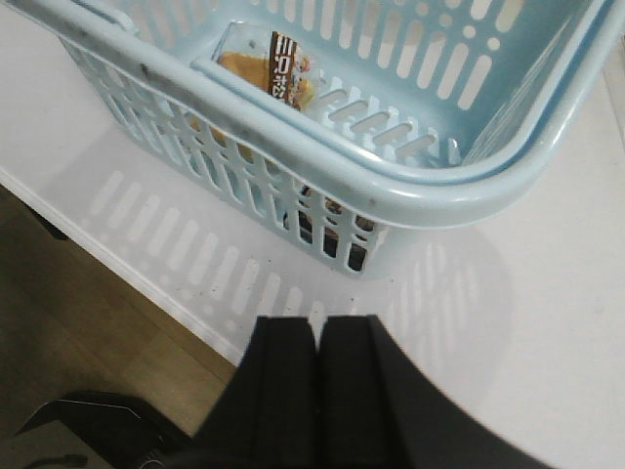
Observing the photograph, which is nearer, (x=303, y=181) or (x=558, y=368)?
(x=303, y=181)

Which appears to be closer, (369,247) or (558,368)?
(369,247)

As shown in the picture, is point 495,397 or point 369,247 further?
point 495,397

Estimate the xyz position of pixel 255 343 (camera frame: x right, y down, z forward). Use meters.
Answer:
(-0.011, 0.025, 0.101)

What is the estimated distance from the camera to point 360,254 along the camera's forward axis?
1.021 ft

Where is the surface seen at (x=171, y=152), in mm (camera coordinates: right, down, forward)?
(-102, -52, 357)

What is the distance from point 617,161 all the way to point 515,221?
0.114 metres

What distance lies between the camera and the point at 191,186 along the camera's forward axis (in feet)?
1.261

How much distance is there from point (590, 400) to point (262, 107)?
29.4 centimetres

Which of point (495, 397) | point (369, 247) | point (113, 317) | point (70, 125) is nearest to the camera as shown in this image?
point (369, 247)

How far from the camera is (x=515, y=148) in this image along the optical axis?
18.3cm

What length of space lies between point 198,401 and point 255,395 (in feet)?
3.578

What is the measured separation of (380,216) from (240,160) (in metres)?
0.126

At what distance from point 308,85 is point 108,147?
174 mm

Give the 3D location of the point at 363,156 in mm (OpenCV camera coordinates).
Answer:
(20, -25, 178)

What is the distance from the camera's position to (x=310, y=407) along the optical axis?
0.082 metres

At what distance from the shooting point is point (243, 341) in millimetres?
332

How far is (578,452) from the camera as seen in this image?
0.308 metres

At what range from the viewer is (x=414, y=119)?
414 mm

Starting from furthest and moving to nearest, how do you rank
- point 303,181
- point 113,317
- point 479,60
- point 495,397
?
point 113,317 > point 479,60 > point 495,397 > point 303,181

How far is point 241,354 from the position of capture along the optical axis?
328mm

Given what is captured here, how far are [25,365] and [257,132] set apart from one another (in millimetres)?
1169

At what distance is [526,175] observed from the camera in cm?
17.8
